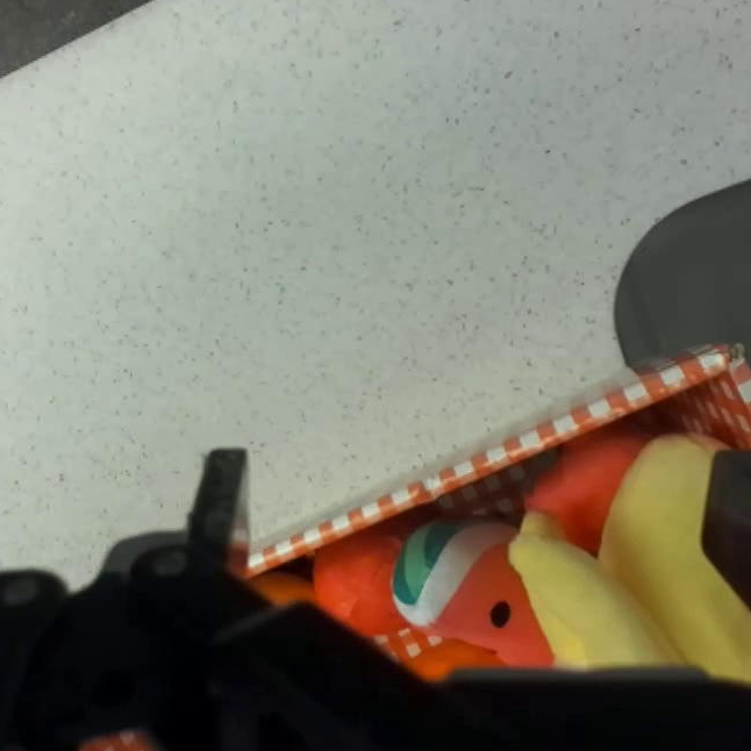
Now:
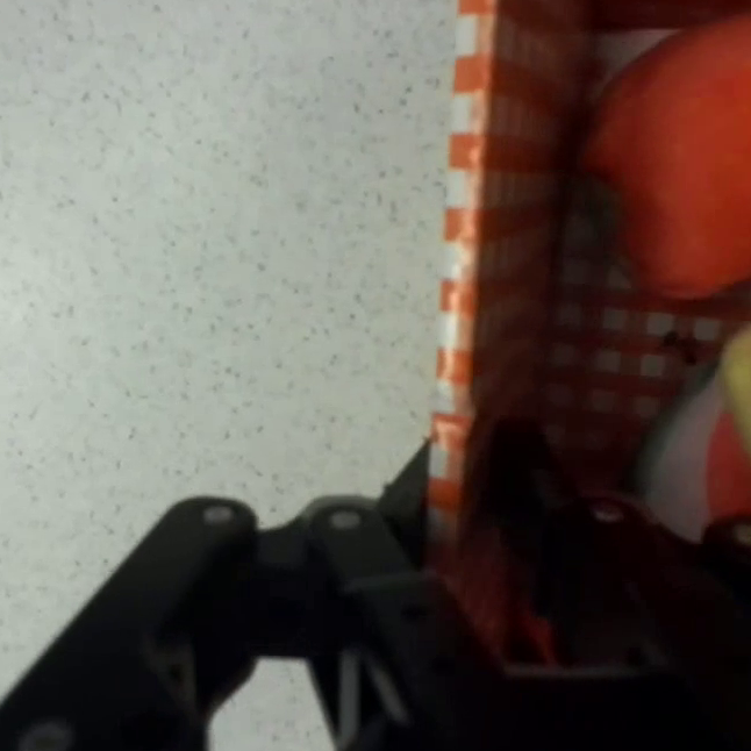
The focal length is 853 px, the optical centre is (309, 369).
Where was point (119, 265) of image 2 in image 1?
[65, 287]
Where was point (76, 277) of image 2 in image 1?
[33, 288]
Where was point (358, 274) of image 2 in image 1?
[220, 327]
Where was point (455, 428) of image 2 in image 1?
moved
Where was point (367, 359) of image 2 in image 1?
[217, 382]
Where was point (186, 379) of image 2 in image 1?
[96, 370]
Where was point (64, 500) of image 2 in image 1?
out of view
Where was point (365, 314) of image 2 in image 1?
[220, 353]
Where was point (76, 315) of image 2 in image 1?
[28, 313]
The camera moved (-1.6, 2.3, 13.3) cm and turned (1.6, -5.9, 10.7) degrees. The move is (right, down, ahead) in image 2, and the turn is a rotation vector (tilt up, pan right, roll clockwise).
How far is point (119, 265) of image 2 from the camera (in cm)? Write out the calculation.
Match in image 1: (65, 287)
Lens distortion: small
Without the rotation = (65, 287) rotated by (-1.6, 5.9, -10.7) degrees = (149, 350)
Parallax in y = 350 - 265 = 85 px
Pixels from centre = 350 - 369 = -19 px
Depth = (focal length * move down - pixels from centre * move ahead) / parallax = (853 * 2.3 - (-19) * 13.3) / 85 = (1961.9 - (-252.7)) / 85 = 2214.6 / 85 = 26.1 cm
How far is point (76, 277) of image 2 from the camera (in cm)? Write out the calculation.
Match in image 1: (33, 288)
Lens distortion: small
Without the rotation = (33, 288) rotated by (-1.6, 5.9, -10.7) degrees = (119, 357)
Parallax in y = 357 - 277 = 80 px
Pixels from centre = 357 - 369 = -12 px
Depth = (focal length * move down - pixels from centre * move ahead) / parallax = (853 * 2.3 - (-12) * 13.3) / 80 = (1961.9 - (-159.6)) / 80 = 2121.5 / 80 = 26.5 cm
